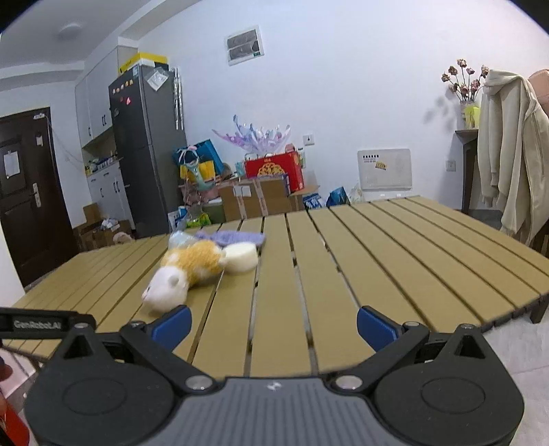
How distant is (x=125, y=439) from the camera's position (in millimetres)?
32

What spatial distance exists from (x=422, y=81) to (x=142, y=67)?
7.952ft

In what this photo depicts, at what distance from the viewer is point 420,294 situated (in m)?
0.26

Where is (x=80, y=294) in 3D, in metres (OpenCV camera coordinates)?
(-0.407, 0.098, 0.410)

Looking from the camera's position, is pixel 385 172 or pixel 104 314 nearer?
pixel 104 314

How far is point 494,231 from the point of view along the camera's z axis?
36.1 centimetres

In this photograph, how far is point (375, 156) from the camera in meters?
1.84

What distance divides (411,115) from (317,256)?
74.05 inches

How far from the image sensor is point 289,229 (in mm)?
568

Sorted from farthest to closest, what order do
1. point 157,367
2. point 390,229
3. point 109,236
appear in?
point 109,236 > point 390,229 > point 157,367

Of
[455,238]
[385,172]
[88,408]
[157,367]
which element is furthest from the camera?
[385,172]

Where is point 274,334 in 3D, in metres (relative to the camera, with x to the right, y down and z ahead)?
(-0.001, 0.088, 0.249)

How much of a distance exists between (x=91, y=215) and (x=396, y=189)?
366.6 centimetres

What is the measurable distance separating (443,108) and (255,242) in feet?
6.60

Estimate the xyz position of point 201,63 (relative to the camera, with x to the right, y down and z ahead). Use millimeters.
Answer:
(-733, -1822, 1968)

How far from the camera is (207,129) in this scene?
225.0cm

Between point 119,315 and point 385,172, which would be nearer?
point 119,315

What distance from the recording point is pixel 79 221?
2753 mm

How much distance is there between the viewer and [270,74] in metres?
1.85

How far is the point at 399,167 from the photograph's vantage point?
1.80m

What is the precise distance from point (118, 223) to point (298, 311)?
307.4cm

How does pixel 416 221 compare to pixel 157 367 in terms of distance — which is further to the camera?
pixel 416 221

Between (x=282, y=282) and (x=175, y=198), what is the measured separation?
7.118 ft
